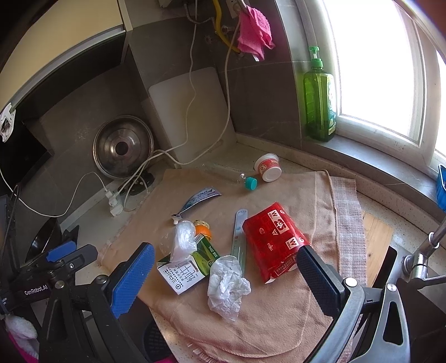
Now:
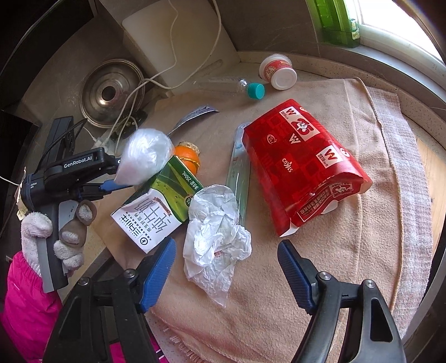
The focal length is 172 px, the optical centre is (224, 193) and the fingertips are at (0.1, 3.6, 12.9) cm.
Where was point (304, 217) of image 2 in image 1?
[278, 273]
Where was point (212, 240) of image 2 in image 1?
[228, 286]
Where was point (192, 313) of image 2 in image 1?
[214, 329]
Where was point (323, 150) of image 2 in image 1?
[289, 239]
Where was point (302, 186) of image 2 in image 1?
[277, 258]
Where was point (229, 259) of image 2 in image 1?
[238, 295]
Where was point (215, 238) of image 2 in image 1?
[230, 284]
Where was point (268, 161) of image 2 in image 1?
[259, 244]
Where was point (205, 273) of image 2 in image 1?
[224, 303]
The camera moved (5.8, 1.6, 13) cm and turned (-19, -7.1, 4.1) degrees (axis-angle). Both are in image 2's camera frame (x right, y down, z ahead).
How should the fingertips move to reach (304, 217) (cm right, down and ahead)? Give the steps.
In image 1: (278, 273)
Lens distortion: too large to triangulate
Depth ≈ 14.1 cm
Right of the camera ≈ 7.1 cm
Down from the camera ≈ 2.1 cm
From the fingertips = (right, down, depth) − fingertips = (7.1, 2.1, 14.1) − (0.1, 3.6, 12.9) = (7.0, -1.5, 1.2) cm
Between the fingers? no
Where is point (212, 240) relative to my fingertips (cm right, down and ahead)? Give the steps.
In image 1: (228, 286)
Lens distortion: large, but it mostly cancels out here
Without the rotation = (228, 286) rotated by (19, 7.1, -4.1) degrees = (252, 221)
Parallax in x = 252 − 212 = 40 px
Pixels from centre = 252 − 224 = 28 px
Depth = (focal length × move right − pixels from centre × move ahead) ÷ parallax = (172 × 5.8 − 28 × 13) ÷ 40 = (997.6 − 364) ÷ 40 = 633.6 ÷ 40 = 15.8 cm
Right of the camera = (x − centre x) × depth ÷ focal length = (212 − 224) × 15.8 ÷ 172 = -1.1 cm
Down from the camera = (y − centre y) × depth ÷ focal length = (240 − 193) × 15.8 ÷ 172 = 4.3 cm
From the fingertips = (right, down, depth) − fingertips = (-1.1, 4.3, 15.8) − (0.1, 3.6, 12.9) = (-1.2, 0.7, 2.9) cm
Between the fingers? no
